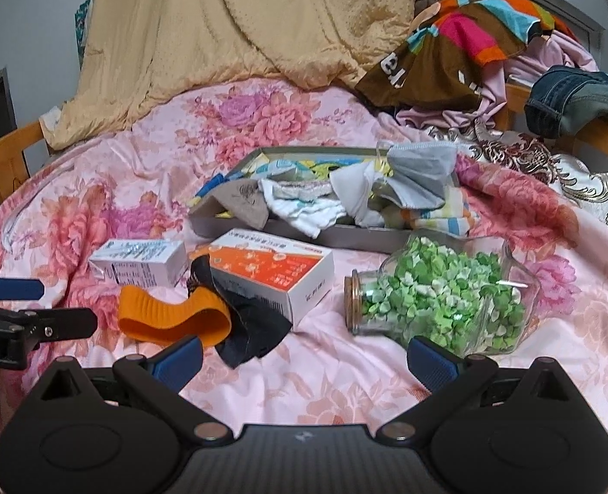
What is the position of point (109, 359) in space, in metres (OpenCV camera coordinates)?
(-0.162, 0.092, 0.218)

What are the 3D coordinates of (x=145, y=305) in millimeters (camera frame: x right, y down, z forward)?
(-130, 47, 237)

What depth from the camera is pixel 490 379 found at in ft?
0.238

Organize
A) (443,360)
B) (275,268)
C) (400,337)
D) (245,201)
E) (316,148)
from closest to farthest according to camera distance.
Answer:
1. (443,360)
2. (400,337)
3. (275,268)
4. (245,201)
5. (316,148)

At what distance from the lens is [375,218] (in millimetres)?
335

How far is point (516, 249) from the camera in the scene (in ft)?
1.080

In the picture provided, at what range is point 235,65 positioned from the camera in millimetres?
780

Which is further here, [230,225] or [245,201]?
[230,225]

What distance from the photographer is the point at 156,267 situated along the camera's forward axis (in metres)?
0.311

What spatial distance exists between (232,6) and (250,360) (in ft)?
3.502

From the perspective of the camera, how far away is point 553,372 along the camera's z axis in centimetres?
6.6

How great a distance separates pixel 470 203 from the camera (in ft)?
1.394

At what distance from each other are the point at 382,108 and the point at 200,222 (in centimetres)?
55.1

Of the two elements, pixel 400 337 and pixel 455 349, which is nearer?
pixel 455 349

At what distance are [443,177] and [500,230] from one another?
5.57 inches

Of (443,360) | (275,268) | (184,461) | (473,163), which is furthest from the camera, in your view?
(473,163)

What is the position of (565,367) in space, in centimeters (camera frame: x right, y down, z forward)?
(20.9, 9.3, 17.7)

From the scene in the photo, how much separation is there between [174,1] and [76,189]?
802 mm

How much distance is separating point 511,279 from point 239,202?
0.951ft

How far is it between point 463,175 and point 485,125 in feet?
0.688

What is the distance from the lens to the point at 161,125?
2.343 feet

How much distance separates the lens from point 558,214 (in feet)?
0.916

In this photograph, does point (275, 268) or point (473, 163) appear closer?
point (275, 268)
